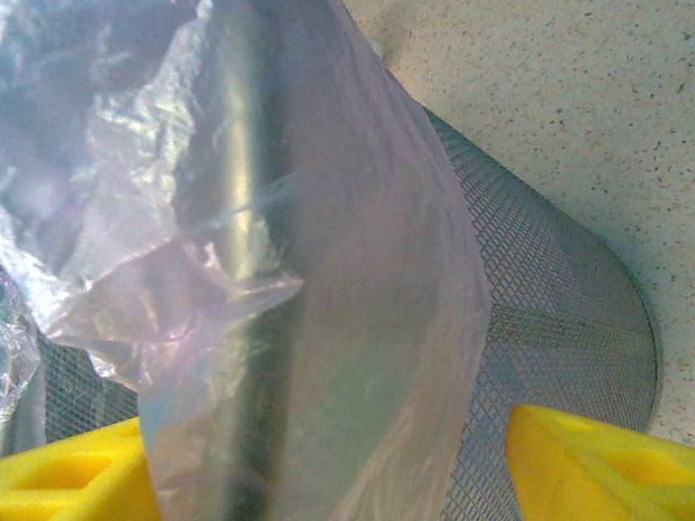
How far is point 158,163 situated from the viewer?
61 mm

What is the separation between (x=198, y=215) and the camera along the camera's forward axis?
0.06 m

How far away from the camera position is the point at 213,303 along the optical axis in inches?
2.40

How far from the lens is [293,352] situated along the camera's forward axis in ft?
0.20

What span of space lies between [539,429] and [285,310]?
0.172ft

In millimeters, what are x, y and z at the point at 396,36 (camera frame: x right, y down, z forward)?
(52, -238, 464)

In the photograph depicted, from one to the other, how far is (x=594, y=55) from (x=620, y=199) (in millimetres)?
107

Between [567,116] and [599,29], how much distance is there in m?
0.06

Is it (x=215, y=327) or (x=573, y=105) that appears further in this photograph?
(x=573, y=105)

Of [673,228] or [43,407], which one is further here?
[673,228]

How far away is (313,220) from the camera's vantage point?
6.4cm

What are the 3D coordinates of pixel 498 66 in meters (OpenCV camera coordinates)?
(0.125, -0.160, 0.362)

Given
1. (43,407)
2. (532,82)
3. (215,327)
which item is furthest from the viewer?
(532,82)

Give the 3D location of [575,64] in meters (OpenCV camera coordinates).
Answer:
(0.163, -0.141, 0.313)

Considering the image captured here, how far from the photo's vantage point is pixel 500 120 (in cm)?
35.2

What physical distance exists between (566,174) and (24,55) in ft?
1.03

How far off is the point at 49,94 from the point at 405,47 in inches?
17.60

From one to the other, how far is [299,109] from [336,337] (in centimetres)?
3.5

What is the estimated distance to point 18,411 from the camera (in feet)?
0.70

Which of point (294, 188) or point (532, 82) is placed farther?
point (532, 82)

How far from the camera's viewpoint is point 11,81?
63mm

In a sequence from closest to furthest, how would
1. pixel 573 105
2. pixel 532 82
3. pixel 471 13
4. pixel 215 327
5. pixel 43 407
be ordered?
pixel 215 327 → pixel 43 407 → pixel 573 105 → pixel 532 82 → pixel 471 13

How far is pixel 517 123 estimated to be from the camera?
1.117 ft
